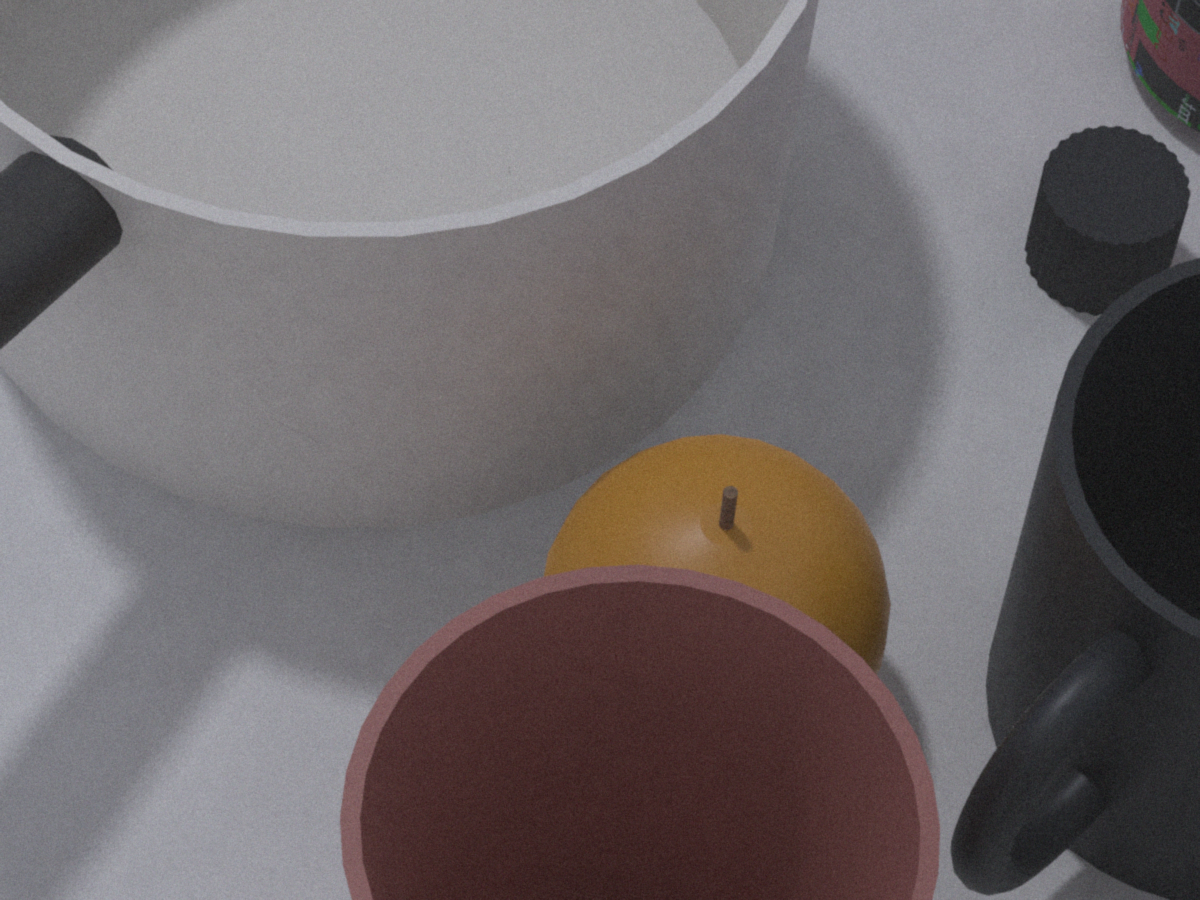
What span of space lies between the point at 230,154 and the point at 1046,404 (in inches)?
6.57

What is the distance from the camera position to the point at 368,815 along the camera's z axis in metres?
0.559

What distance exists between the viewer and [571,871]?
634mm

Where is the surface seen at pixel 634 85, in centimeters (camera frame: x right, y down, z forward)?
(0.7, -7.3, 74.3)

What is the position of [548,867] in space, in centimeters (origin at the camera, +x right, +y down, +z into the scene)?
(-0.9, 7.1, 63.1)

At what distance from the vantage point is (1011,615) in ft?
2.123

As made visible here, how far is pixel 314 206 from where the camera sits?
72.4 cm

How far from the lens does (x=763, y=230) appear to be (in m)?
0.693

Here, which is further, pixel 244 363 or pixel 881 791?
pixel 244 363

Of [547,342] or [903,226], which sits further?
[903,226]

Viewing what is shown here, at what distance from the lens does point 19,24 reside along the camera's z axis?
0.745 meters

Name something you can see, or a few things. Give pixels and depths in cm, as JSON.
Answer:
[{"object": "mug", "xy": [1104, 620], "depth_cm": 60.2}]

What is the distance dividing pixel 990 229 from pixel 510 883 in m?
0.182

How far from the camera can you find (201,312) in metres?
0.634

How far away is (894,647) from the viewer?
2.231 ft

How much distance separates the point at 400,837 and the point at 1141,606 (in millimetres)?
123

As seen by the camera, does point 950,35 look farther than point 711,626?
Yes

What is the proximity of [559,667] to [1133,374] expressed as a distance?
12.1 cm
